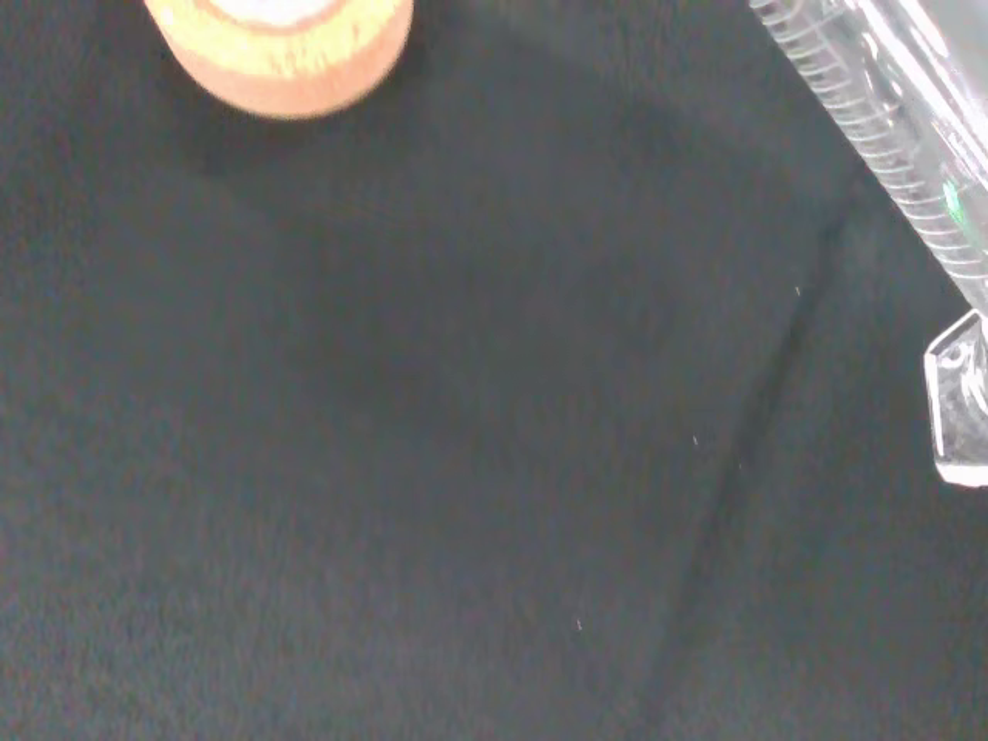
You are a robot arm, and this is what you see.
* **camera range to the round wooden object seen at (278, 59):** 0.264 m
